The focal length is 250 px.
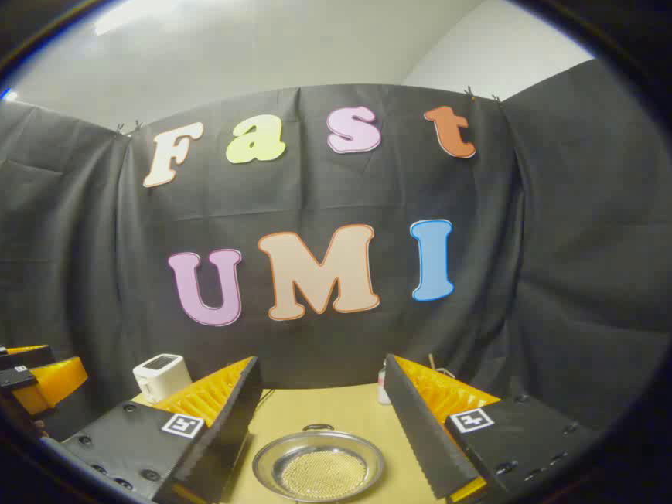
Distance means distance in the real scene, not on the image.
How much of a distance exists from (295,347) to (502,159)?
125.1cm

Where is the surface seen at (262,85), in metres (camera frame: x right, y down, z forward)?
(-0.431, -1.177, 1.150)

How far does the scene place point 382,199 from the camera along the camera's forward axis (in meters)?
0.846

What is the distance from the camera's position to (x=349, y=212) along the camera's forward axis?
2.745ft

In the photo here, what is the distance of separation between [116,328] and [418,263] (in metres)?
1.153

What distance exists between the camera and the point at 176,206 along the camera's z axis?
757 mm

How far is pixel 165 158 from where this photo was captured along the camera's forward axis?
0.797 meters

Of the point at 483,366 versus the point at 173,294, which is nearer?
the point at 173,294

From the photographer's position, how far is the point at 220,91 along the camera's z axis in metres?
1.076

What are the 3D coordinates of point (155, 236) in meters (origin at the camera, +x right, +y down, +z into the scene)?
(-0.666, -0.072, 0.734)

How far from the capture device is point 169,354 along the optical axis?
0.686 meters

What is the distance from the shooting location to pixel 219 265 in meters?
0.784

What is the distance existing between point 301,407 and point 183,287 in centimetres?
62.1

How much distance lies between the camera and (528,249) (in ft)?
2.628

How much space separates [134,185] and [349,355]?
46.54 inches

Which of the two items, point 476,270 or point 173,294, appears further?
point 476,270

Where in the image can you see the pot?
[318, 464]
